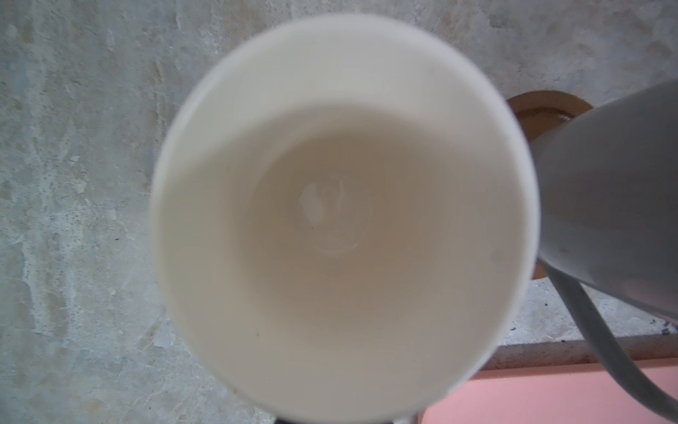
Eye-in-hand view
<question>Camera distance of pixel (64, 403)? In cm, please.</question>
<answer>17.5</answer>
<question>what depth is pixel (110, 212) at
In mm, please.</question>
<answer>157</answer>
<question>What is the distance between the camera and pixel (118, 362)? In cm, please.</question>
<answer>17.2</answer>
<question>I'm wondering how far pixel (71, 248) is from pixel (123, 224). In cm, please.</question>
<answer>3.9</answer>
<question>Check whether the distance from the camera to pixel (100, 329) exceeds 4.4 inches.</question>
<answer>yes</answer>
